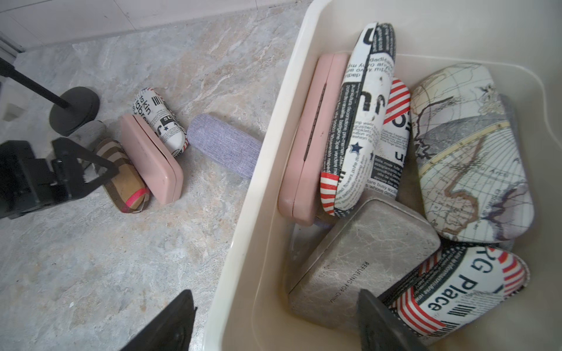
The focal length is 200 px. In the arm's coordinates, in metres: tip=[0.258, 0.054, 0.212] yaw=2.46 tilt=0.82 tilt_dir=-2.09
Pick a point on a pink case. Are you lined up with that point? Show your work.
Pink case: pixel (313, 137)
Where the gripper would land if lowered straight down: (294, 277)
Error right in the picture: about 0.027 m
Error up in the picture: about 0.113 m
Picture right, in the arm's axes = (cos(yaw), sin(yaw)) = (cos(2.46), sin(2.46)) = (-0.777, 0.630)
Picture up, in the arm's axes = (-sin(yaw), cos(yaw)) = (-0.630, -0.777)
Move = error right * picture right + error up * picture up = 0.027 * (-0.777, 0.630) + 0.113 * (-0.630, -0.777) = (-0.092, -0.071) m
New position = tip + move = (0.258, 0.054) + (-0.092, -0.071) = (0.166, -0.017) m
Length of the move = sqrt((-0.092)^2 + (-0.071)^2) = 0.116 m
Lined up (within 0.02 m)? 0.116 >= 0.02, so no
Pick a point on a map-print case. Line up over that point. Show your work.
Map-print case: pixel (468, 152)
Where the gripper would land if lowered straight down: (294, 277)
Error right in the picture: about 0.151 m
Error up in the picture: about 0.096 m
Picture right, in the arm's axes = (cos(yaw), sin(yaw)) = (cos(2.46), sin(2.46)) = (-0.777, 0.630)
Picture up, in the arm's axes = (-sin(yaw), cos(yaw)) = (-0.630, -0.777)
Move = error right * picture right + error up * picture up = 0.151 * (-0.777, 0.630) + 0.096 * (-0.630, -0.777) = (-0.178, 0.021) m
New position = tip + move = (0.258, 0.054) + (-0.178, 0.021) = (0.080, 0.075) m
Length of the move = sqrt((-0.178)^2 + 0.021^2) = 0.179 m
Lined up already (within 0.02 m)? 0.179 >= 0.02, so no
